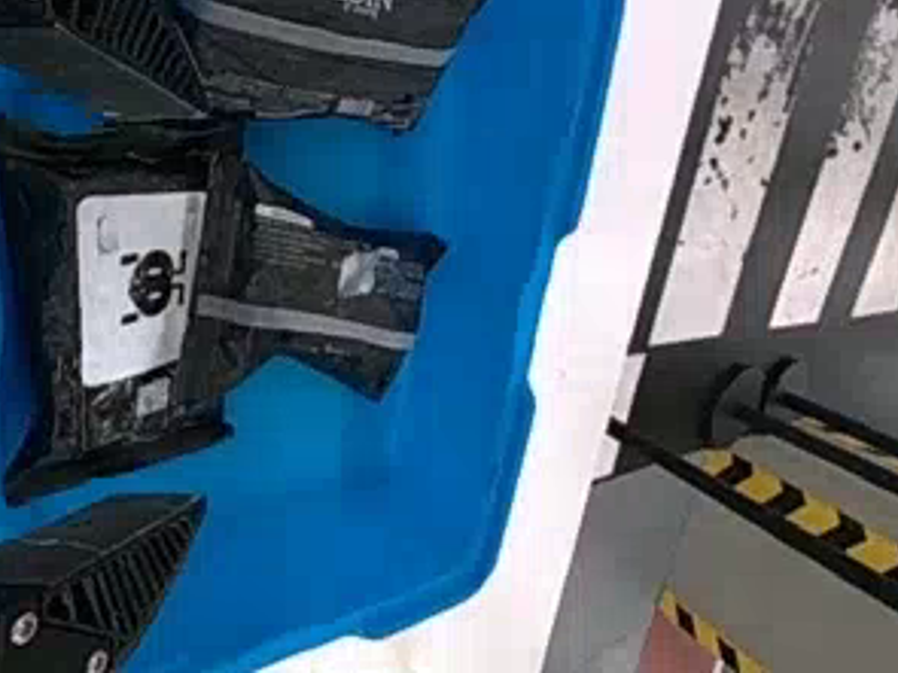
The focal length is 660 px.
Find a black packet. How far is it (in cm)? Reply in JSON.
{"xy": [105, 190], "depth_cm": 20.3}
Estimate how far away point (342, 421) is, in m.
0.354
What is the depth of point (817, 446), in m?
2.117
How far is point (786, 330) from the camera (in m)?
2.475
